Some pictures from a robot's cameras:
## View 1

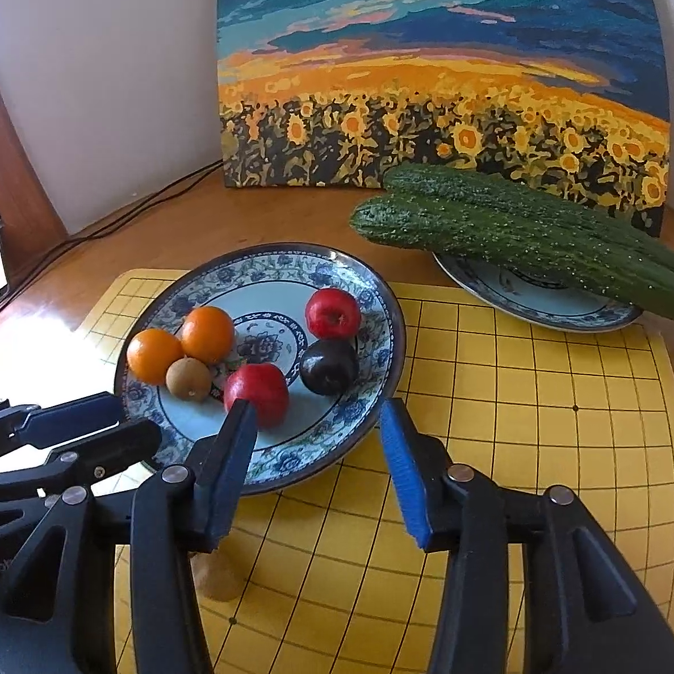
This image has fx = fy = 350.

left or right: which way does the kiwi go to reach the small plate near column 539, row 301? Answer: right
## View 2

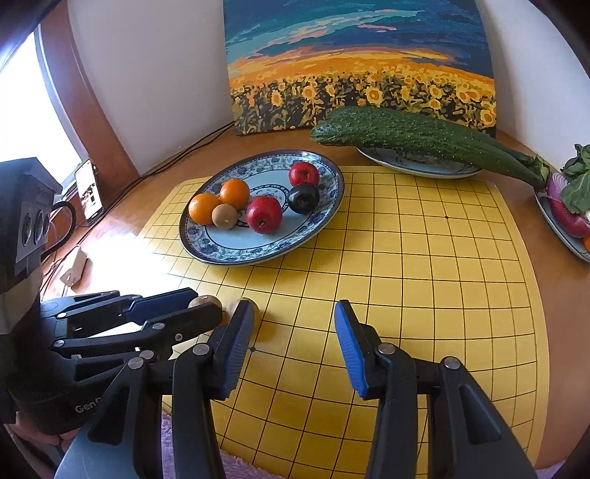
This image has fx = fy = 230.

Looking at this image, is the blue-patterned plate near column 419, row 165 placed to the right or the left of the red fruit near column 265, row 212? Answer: right
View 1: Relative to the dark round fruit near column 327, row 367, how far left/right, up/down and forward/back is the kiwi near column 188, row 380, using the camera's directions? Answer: 7.1 cm to the left, 1.0 cm down, 1.0 cm forward
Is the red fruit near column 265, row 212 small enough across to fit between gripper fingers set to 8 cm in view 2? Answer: yes
